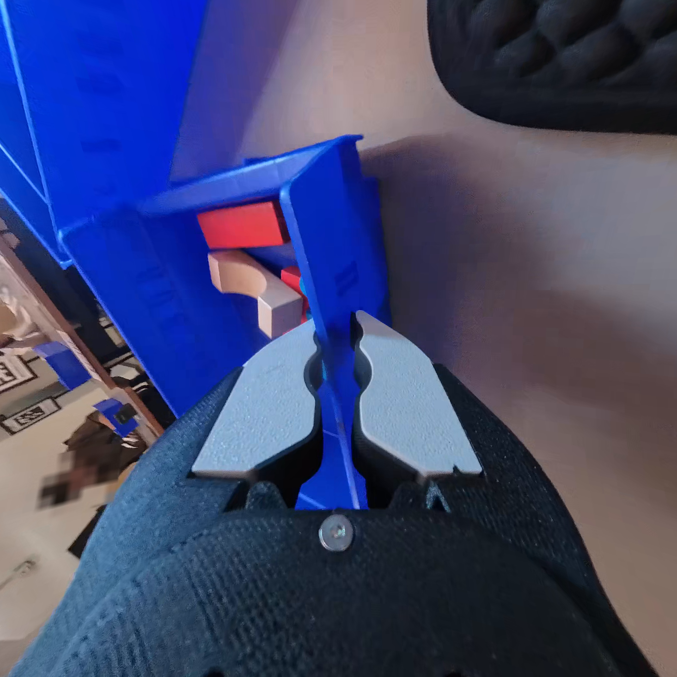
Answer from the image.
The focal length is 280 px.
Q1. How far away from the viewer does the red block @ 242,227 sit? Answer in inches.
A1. ~7.6 in

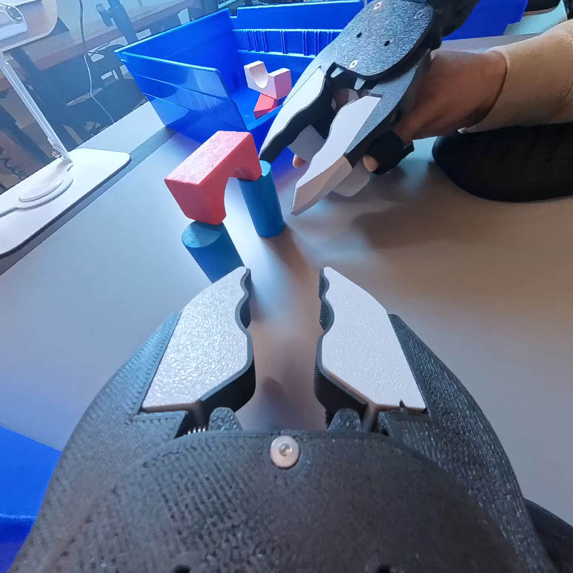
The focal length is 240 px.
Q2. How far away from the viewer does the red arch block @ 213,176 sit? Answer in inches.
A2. ~5.6 in

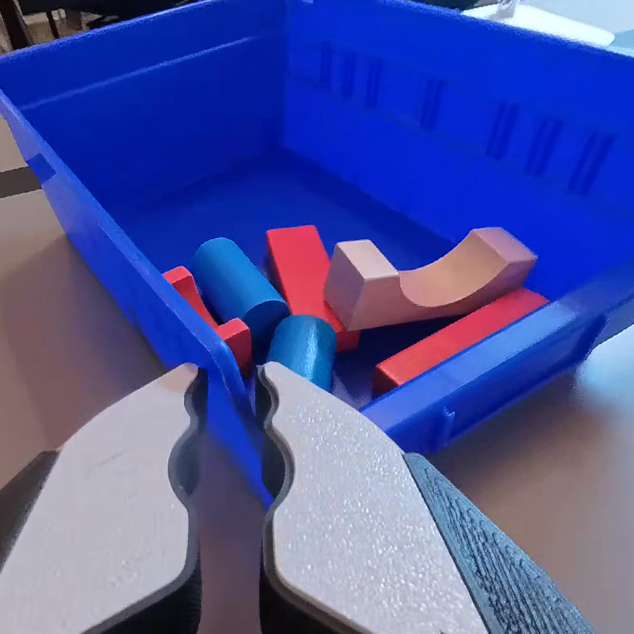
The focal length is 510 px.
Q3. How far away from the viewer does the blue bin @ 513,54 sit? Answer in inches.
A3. ~10.5 in

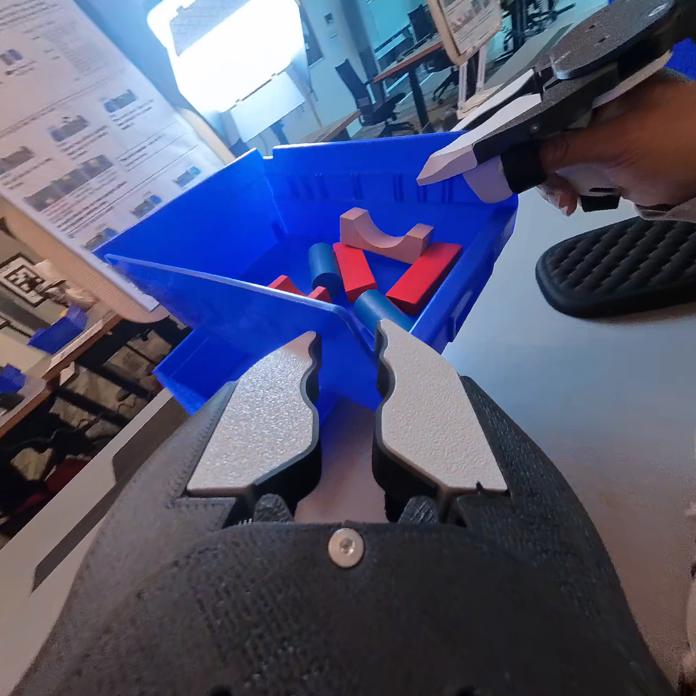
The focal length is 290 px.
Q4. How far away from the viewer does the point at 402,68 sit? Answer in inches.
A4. ~105.4 in

